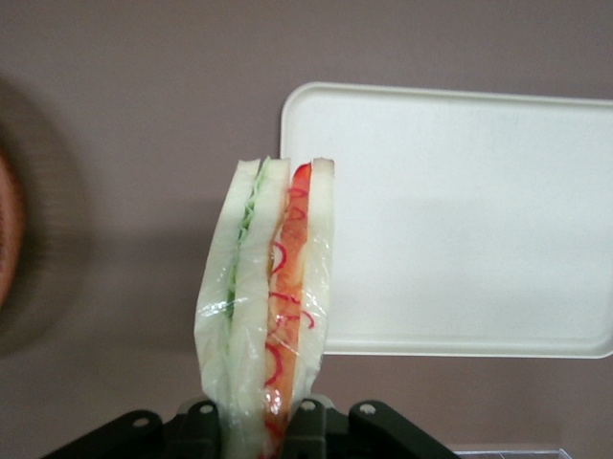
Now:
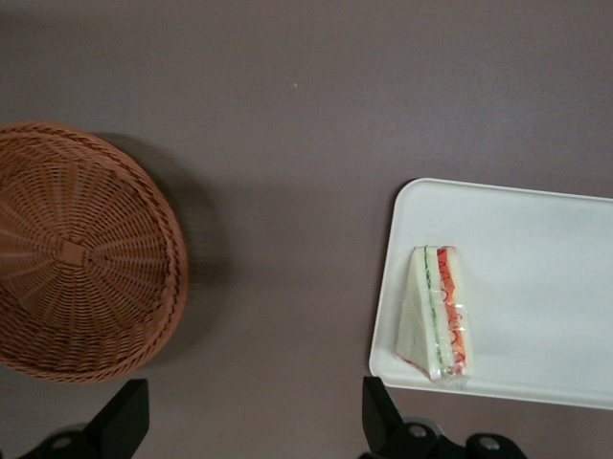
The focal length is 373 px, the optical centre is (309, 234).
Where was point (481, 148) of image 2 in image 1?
[378, 47]
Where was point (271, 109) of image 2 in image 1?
[122, 12]
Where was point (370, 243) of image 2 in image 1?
hidden
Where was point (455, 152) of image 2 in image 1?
[348, 54]
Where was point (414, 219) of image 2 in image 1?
[309, 138]
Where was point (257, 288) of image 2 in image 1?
[129, 240]
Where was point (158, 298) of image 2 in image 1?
out of view
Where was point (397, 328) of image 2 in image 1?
hidden
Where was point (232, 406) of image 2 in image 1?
[114, 398]
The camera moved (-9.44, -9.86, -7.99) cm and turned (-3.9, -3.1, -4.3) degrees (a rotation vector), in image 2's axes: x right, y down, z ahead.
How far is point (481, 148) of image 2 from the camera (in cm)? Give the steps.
In image 1: (378, 47)
Lens distortion: small
Without the rotation = (378, 47) rotated by (3.9, 3.1, 4.3) degrees = (418, 18)
Parallax in y = 18 - 148 = -130 px
Pixels from centre = 18 - 234 = -216 px
Depth = (focal length × move down - pixels from centre × move ahead) / parallax = (373 × (-9.86) - (-216) × (-7.99)) / (-130) = (-3677.78 - 1725.84) / (-130) = -5403.62 / (-130) = 41.6 cm
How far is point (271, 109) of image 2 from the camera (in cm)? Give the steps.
In image 1: (122, 12)
Lens distortion: small
Without the rotation = (122, 12) rotated by (3.9, 3.1, 4.3) degrees = (157, -31)
Parallax in y = -31 - 109 = -140 px
Pixels from centre = -31 - 234 = -265 px
Depth = (focal length × move down - pixels from centre × move ahead) / parallax = (373 × (-9.86) - (-265) × (-7.99)) / (-140) = (-3677.78 - 2117.35) / (-140) = -5795.13 / (-140) = 41.4 cm
